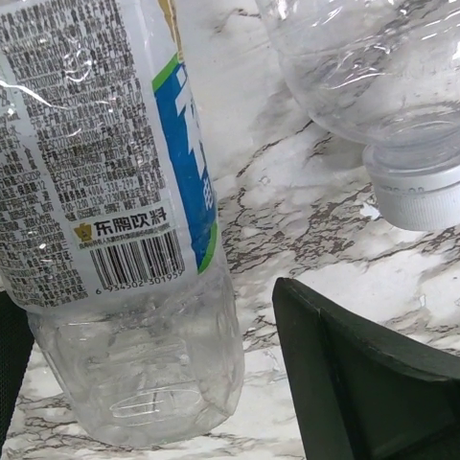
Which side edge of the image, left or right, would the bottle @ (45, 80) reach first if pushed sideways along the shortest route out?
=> left
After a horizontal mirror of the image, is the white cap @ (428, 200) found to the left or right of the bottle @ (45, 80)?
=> left
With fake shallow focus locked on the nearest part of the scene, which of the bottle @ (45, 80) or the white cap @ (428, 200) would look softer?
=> the white cap
